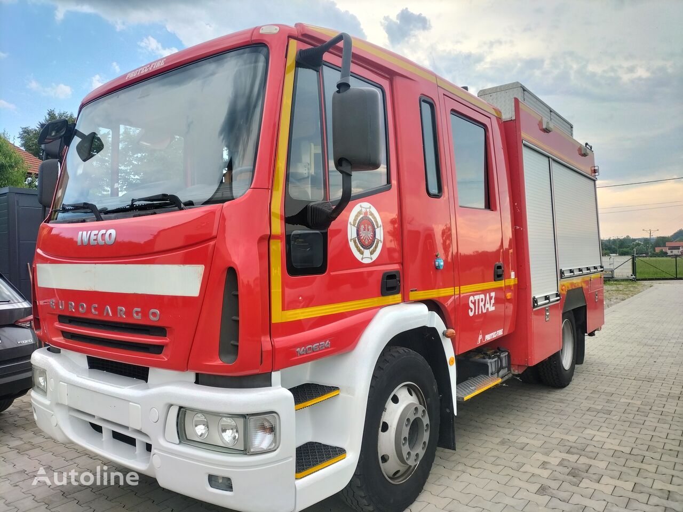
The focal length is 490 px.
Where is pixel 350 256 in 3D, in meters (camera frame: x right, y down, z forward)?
(0.05, 0.00, 2.68)

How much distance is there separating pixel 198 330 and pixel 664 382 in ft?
21.0

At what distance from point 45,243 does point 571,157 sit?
5.66m

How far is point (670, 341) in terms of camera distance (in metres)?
9.12

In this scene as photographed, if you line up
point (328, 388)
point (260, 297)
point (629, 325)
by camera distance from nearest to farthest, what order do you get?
point (260, 297) → point (328, 388) → point (629, 325)

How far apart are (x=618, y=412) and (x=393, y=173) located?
3.93 meters

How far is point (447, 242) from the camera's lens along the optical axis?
11.4ft

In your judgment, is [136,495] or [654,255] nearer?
[136,495]

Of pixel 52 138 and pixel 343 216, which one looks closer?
pixel 343 216

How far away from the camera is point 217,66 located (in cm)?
257

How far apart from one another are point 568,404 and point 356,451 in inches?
151

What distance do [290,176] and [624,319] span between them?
1250 cm

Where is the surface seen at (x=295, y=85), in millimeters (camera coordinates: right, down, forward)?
(-232, -857, 2465)

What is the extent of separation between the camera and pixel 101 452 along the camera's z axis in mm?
2652

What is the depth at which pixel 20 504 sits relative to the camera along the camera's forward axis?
322 centimetres

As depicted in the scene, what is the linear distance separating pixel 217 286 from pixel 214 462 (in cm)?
77

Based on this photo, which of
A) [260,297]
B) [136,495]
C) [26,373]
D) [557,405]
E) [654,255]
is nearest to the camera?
[260,297]

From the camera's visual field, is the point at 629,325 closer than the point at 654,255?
Yes

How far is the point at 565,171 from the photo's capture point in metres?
5.74

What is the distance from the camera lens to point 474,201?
3.96 m

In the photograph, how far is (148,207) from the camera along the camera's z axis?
2.54 metres

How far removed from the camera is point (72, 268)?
109 inches

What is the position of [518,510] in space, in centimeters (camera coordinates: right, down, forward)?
(112, 162, 312)
